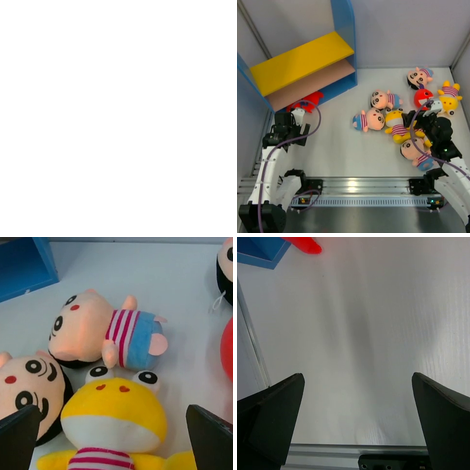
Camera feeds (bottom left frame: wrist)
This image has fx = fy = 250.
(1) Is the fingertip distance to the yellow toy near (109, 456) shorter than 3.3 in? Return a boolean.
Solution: false
